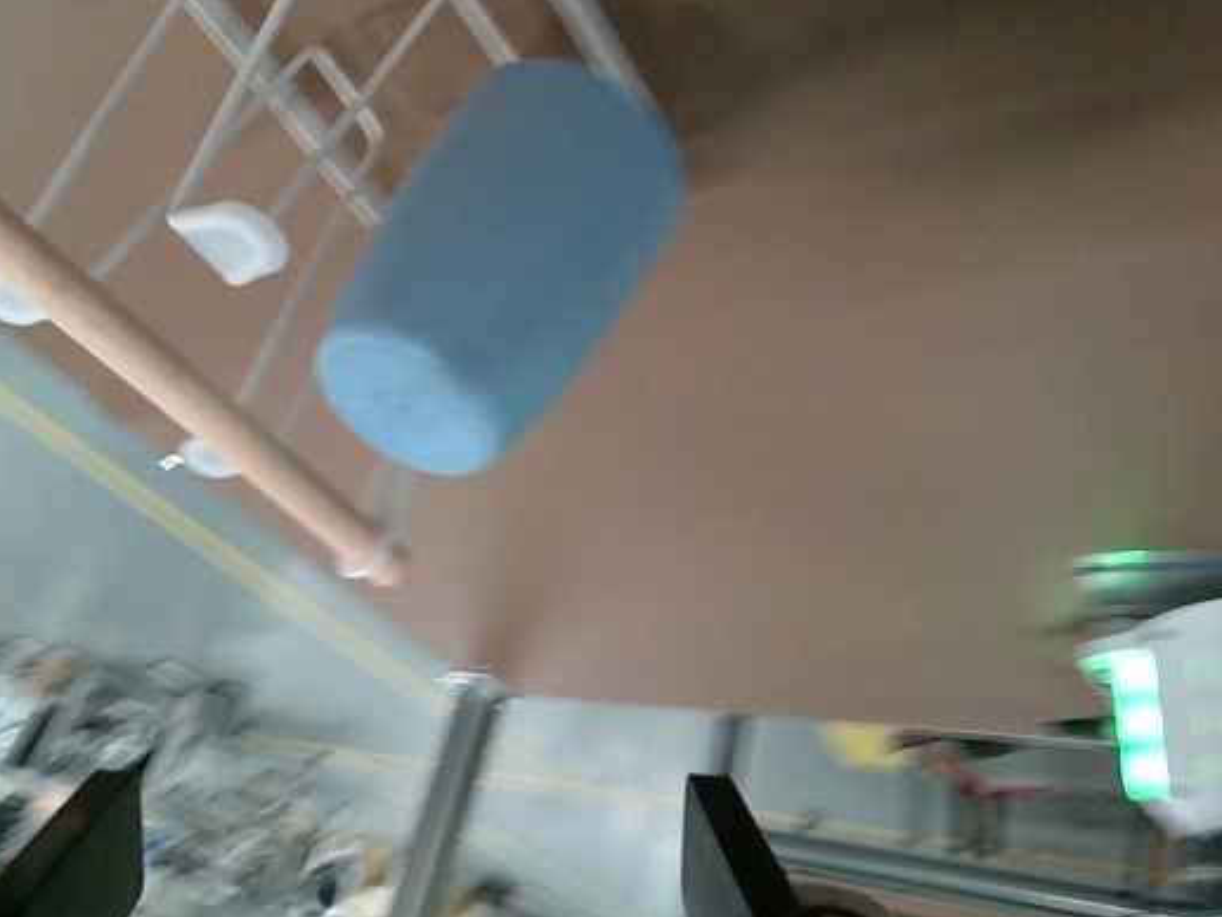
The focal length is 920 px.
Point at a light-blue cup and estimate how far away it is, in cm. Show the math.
Position in the image: (540, 209)
Edges: (371, 446), (625, 86)
Span in the image = sqrt((625 - 371)^2 + (446 - 86)^2) = 441 px
Real span ≈ 11.8 cm
Distance from the camera = focal length * real span / span in the image = 920 * 11.8 / 441 = 24.6 cm
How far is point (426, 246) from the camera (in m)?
0.220
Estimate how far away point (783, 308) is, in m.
0.375
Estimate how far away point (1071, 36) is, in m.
0.255
